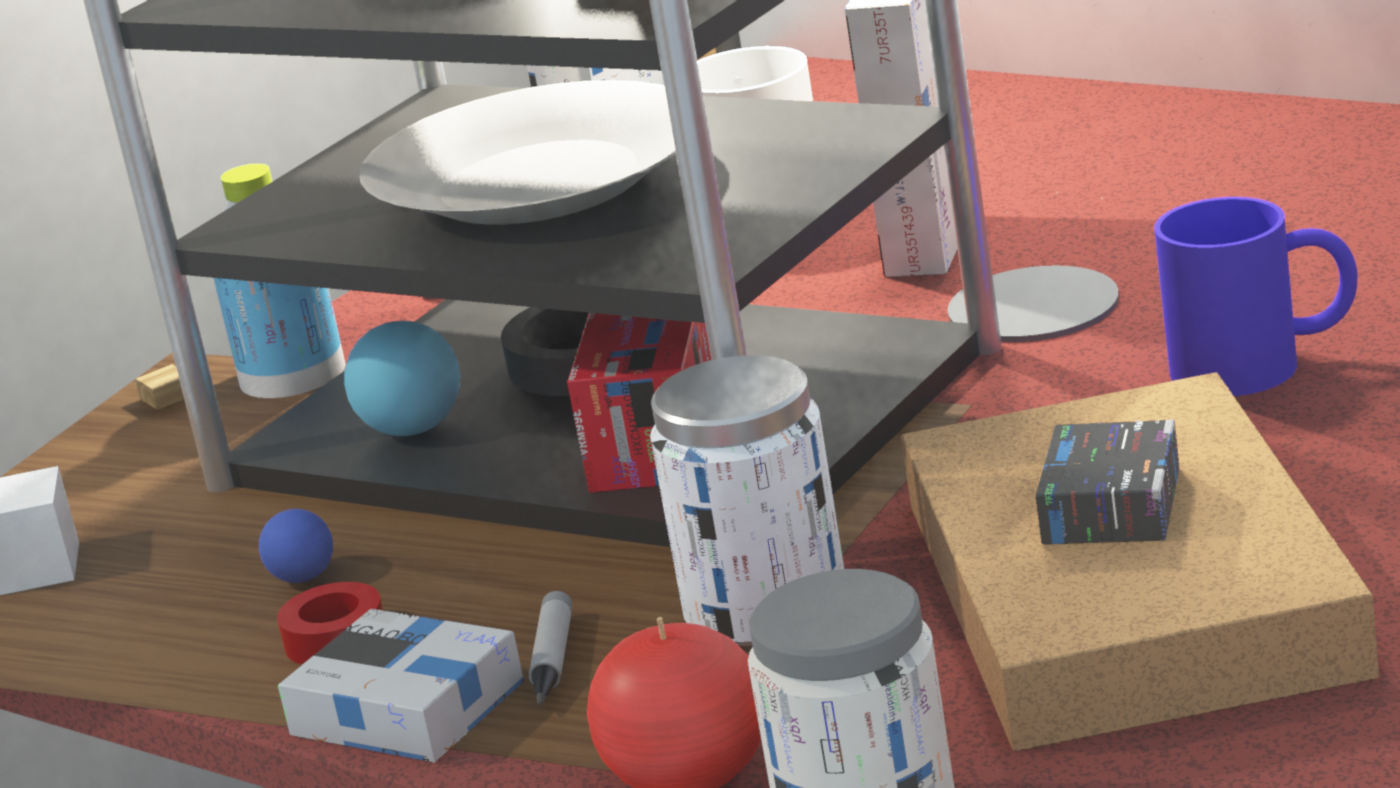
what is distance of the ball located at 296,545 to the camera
5.3 feet
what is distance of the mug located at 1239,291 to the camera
5.4 feet
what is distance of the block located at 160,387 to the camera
6.2 feet
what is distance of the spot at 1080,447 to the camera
4.8 feet
